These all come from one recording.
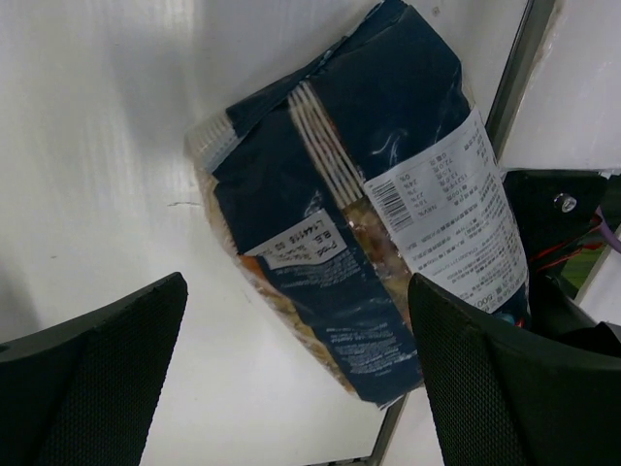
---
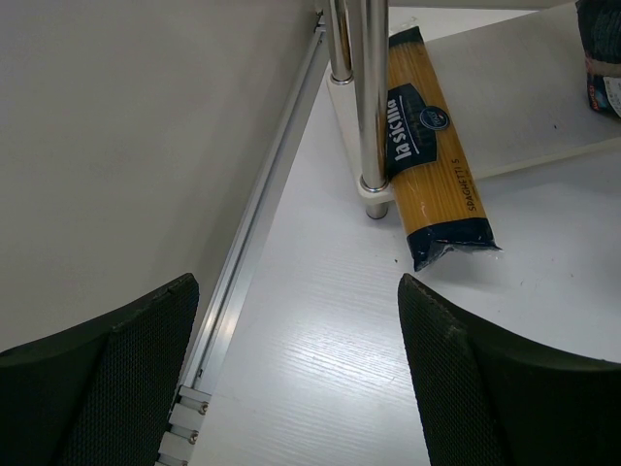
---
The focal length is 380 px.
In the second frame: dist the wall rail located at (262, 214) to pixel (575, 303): 36.4 cm
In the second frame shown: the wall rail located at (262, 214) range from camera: 50.1 cm
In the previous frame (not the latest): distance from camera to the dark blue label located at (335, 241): 15.7 cm
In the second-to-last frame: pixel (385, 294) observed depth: 17.4 cm
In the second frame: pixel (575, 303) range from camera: 37.8 cm
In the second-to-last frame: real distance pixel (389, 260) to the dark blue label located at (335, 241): 2.6 cm
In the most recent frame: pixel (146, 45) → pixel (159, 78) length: 3.0 cm
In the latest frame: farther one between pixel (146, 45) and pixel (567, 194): pixel (567, 194)
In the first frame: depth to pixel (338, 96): 14.5 cm
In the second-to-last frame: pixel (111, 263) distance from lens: 21.6 cm
